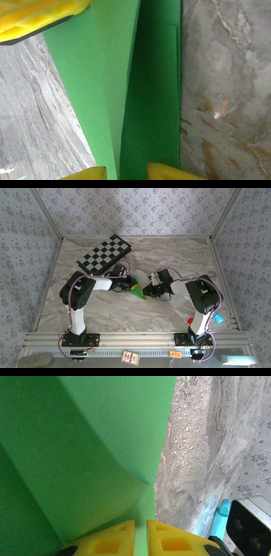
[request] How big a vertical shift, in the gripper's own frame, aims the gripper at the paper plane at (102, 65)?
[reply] Looks like 27 mm up.
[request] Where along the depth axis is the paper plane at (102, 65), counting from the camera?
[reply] It's about 110 mm away.
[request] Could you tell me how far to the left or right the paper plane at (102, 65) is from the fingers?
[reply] Maybe 10 mm left.
